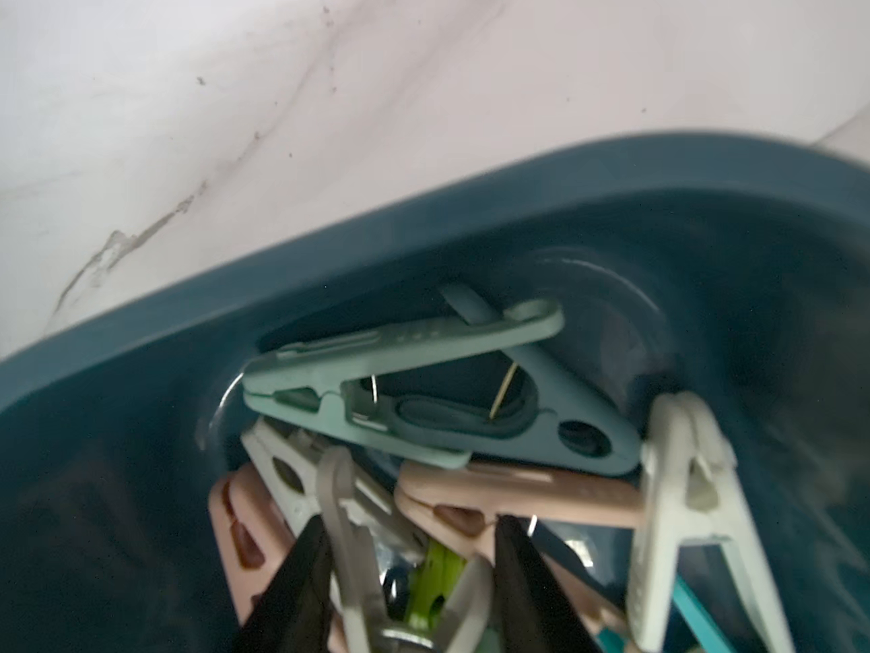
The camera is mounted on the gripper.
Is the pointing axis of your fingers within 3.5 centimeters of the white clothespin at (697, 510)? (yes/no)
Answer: No
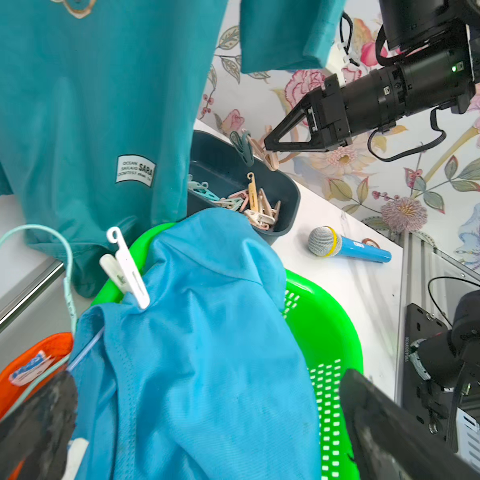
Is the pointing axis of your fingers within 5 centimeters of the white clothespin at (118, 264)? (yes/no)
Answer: No
